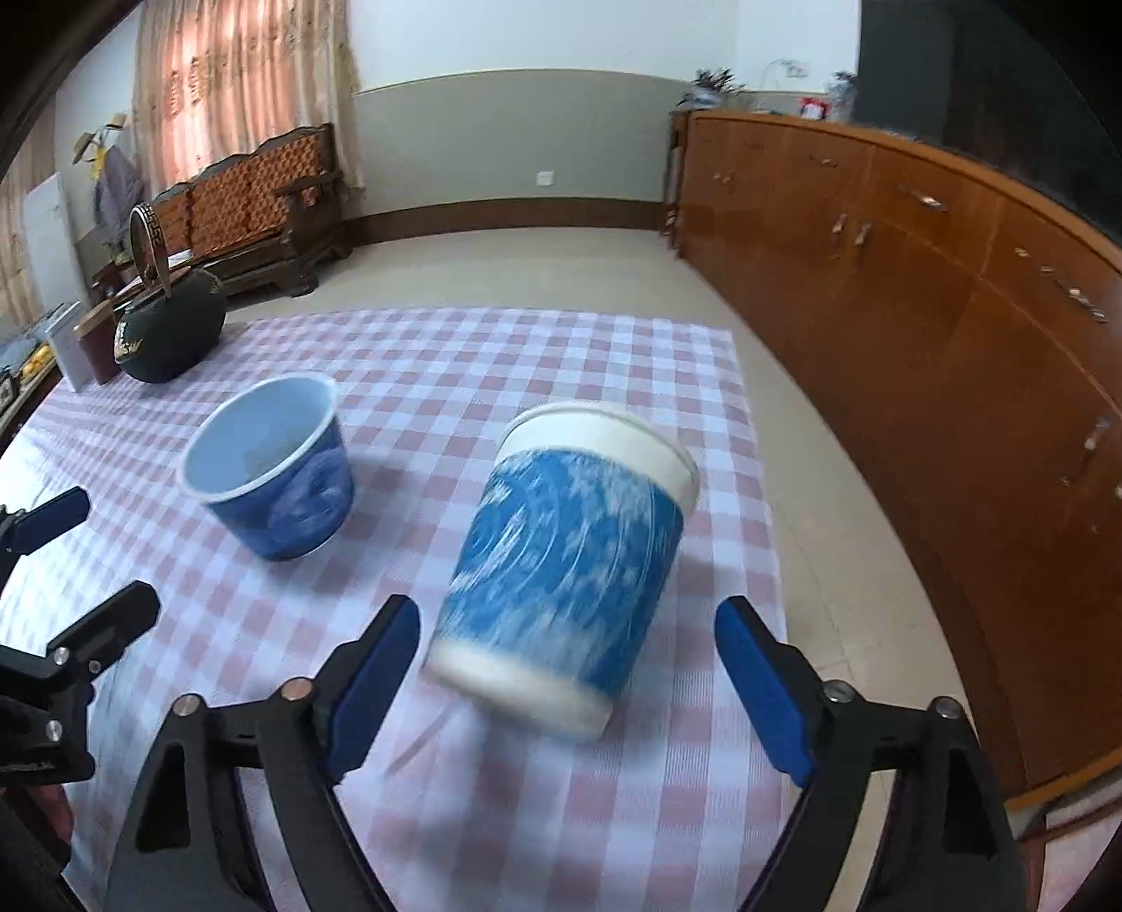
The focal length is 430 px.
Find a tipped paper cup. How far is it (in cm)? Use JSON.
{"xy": [569, 562], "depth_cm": 10.2}
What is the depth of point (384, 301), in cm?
145.0
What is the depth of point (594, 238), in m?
2.015
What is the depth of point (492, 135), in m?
1.701
